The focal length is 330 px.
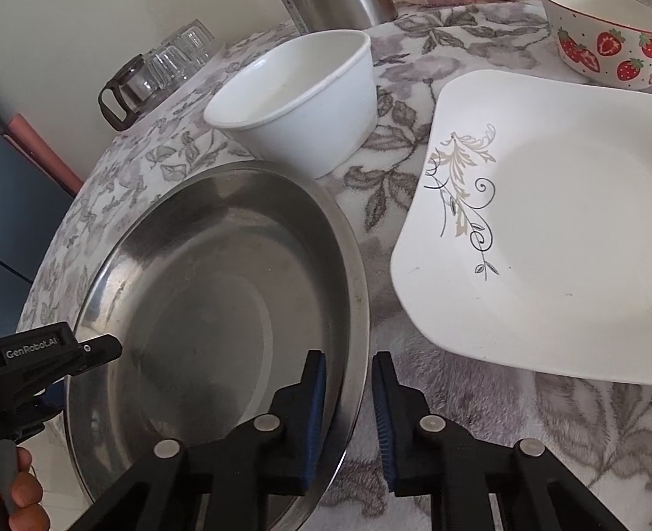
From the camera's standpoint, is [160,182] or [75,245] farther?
[75,245]

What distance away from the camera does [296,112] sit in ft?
0.501

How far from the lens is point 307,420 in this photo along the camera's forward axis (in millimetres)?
81

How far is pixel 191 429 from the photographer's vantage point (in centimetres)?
15.5

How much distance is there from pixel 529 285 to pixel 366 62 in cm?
14.7

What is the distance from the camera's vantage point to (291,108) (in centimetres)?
14.9

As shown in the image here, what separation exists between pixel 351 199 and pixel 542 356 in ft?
0.432

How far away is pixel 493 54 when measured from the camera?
20.8 centimetres

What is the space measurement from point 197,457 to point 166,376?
0.133 m

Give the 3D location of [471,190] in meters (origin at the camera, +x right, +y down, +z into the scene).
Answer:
(0.070, -0.037, 0.145)

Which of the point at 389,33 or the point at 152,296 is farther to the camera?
the point at 389,33

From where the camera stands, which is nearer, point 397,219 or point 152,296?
point 397,219

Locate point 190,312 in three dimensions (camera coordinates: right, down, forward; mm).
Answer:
(-87, 29, 197)

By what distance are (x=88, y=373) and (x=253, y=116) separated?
0.231m

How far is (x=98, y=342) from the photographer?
18.1cm

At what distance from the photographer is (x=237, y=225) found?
208 millimetres

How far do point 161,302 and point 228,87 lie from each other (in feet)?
0.538

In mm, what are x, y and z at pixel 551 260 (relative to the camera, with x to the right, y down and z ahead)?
(96, -3, 116)

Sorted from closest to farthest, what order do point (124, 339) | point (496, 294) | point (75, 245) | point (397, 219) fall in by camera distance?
point (496, 294) < point (397, 219) < point (124, 339) < point (75, 245)

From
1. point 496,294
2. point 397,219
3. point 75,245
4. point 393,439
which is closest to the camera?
point 393,439

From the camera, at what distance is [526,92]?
145 millimetres

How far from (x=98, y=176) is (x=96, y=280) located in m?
0.401

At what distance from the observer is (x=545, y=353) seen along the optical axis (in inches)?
3.47
